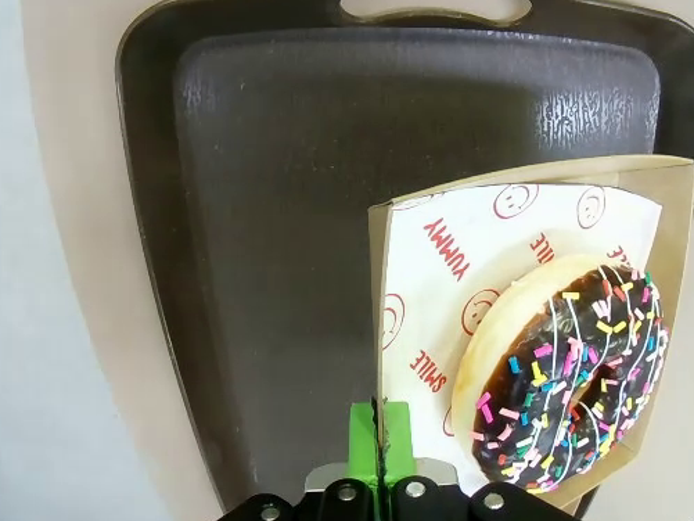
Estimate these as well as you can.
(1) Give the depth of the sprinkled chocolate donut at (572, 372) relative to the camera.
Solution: 14.4 centimeters
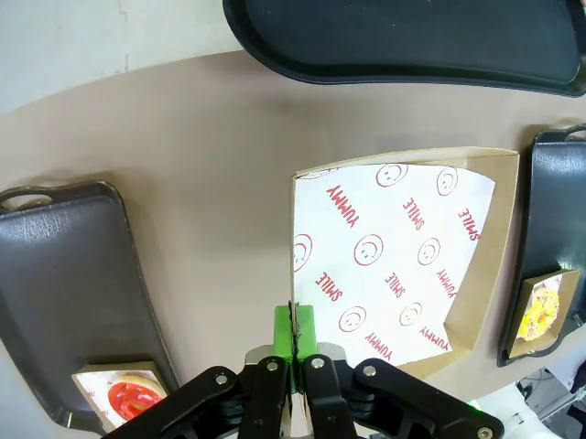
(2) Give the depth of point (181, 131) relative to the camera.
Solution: 31.0 centimeters
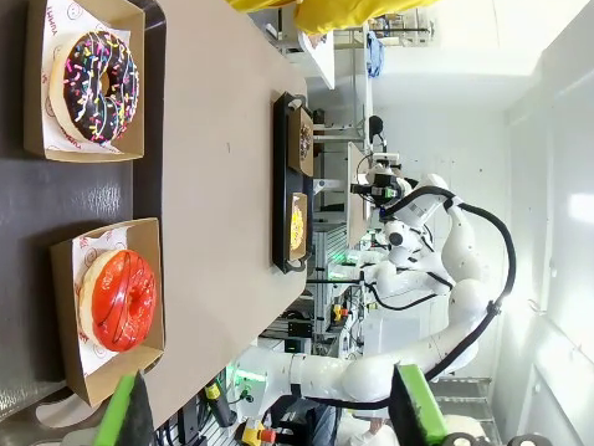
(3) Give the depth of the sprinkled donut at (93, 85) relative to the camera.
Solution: 31.0 centimeters
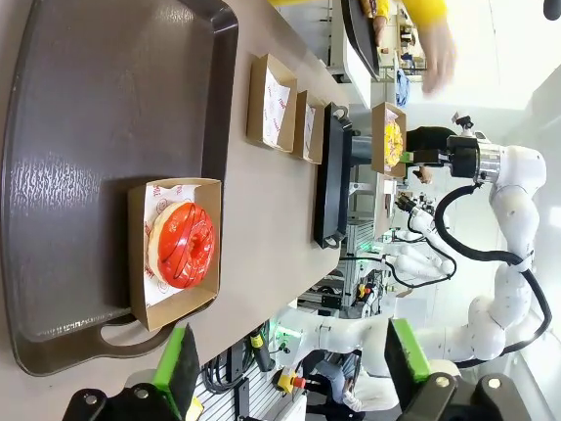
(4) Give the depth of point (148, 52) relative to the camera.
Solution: 32.2 centimeters
